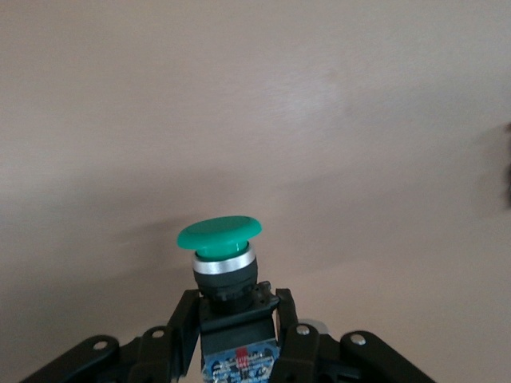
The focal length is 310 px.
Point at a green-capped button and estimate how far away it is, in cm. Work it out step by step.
Pixel: (219, 238)
Endpoints: (177, 244), (258, 233)
Apparent size = √((258 - 177)² + (244 - 233)²) = 82 px
True size ≈ 3.5 cm
Distance from the camera = focal length · true size / apparent size = 310 · 3.5 / 82 = 13.2 cm
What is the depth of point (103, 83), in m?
0.225
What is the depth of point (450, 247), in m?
0.285
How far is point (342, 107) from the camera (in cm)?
25.3
